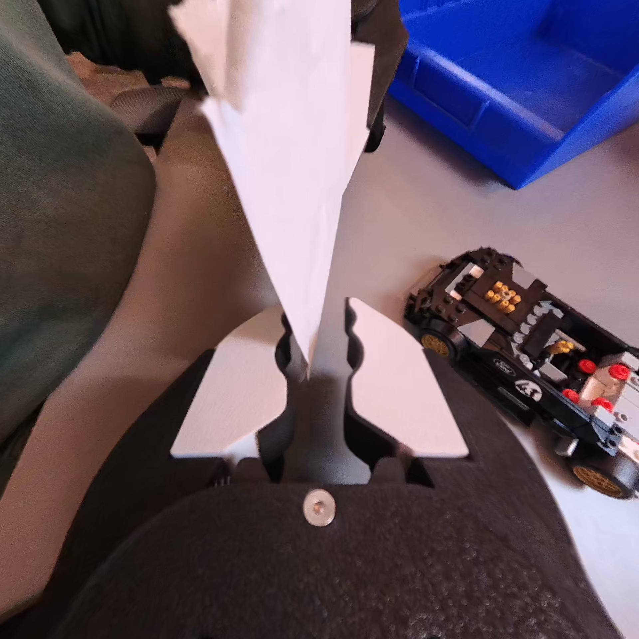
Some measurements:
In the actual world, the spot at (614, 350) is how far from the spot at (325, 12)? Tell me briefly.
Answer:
Taking depth into account, the spot at (614, 350) and the spot at (325, 12) are 205 mm apart.
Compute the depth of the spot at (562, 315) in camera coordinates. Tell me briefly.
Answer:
In this image, the depth of the spot at (562, 315) is roughly 158 mm.
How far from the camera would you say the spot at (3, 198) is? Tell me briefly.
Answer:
In this image, the depth of the spot at (3, 198) is roughly 126 mm.
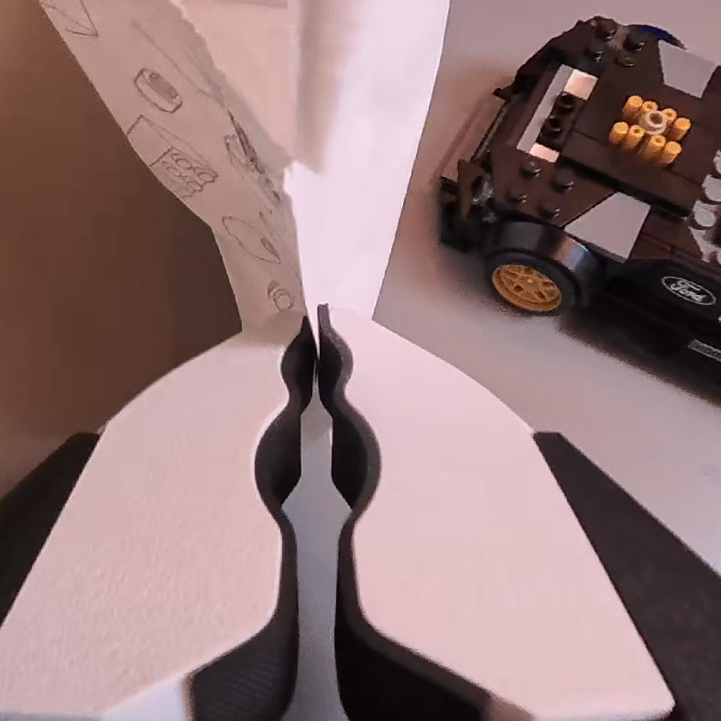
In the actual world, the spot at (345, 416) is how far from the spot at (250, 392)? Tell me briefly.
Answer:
Taking depth into account, the spot at (345, 416) and the spot at (250, 392) are 14 mm apart.
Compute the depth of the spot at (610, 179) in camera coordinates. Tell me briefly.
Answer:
In this image, the depth of the spot at (610, 179) is roughly 173 mm.
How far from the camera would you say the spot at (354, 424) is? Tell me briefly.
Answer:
In this image, the depth of the spot at (354, 424) is roughly 99 mm.
